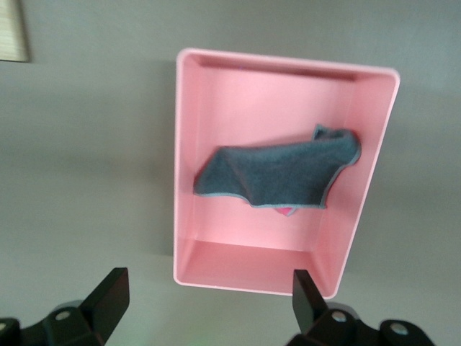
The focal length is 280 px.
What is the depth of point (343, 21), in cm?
36.8
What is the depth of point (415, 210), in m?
0.464
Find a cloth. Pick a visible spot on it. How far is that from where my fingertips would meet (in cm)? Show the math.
Where the fingertips would meet: at (213, 275), depth ≈ 16.4 cm
Cloth: at (281, 173), depth ≈ 42.7 cm
Forward = object depth - fingertip depth = 42.7 - 16.4 = 26.3 cm
Right of the fingertips ≈ 8.6 cm
Down from the fingertips ≈ -6.1 cm
Distance = √(forward² + right² + down²) = √(26.3² + 8.6² + (-6.1)²) = 28.3 cm
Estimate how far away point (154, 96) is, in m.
0.414
